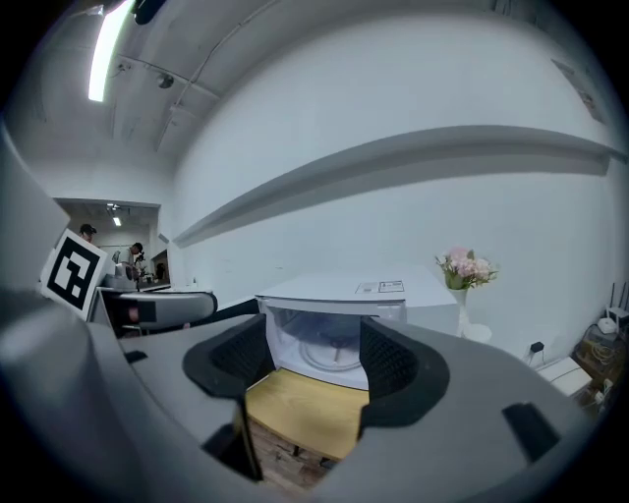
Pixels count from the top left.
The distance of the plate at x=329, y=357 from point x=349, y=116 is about 93 cm.
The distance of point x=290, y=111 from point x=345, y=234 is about 79 cm.
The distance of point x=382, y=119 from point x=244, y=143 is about 91 cm.
